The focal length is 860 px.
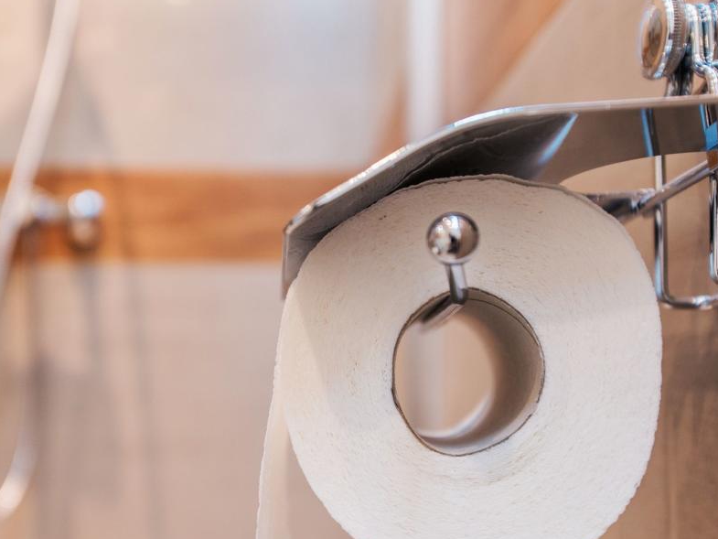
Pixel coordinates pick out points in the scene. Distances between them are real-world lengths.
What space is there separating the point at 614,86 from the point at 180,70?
29.1 inches

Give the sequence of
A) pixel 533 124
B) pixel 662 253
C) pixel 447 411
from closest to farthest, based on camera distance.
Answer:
pixel 533 124
pixel 662 253
pixel 447 411

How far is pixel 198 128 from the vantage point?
1.10 m

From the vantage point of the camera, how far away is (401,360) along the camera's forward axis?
3.26ft

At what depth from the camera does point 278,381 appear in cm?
33

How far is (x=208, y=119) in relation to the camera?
110 cm

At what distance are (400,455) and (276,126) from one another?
2.74 feet

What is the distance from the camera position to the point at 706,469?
0.37 m

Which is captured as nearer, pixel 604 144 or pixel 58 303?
pixel 604 144

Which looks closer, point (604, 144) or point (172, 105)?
point (604, 144)

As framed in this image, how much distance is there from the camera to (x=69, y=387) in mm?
1057

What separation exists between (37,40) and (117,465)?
1.81ft

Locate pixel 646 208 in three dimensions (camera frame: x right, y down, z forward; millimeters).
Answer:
(122, -26, 372)

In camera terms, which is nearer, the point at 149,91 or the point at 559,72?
the point at 559,72

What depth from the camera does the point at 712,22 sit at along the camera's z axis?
13.5 inches

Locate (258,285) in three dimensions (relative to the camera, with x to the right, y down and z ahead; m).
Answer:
(-0.13, 0.02, 1.09)

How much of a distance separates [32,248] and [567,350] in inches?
35.5

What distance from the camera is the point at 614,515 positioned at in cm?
30

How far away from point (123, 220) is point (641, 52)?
84cm

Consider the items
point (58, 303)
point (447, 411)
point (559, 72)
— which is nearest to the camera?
point (559, 72)

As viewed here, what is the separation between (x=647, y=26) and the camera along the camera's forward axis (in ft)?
1.16

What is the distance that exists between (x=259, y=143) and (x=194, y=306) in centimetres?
22

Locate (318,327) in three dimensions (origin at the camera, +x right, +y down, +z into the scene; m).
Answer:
(-0.02, 0.02, 0.32)
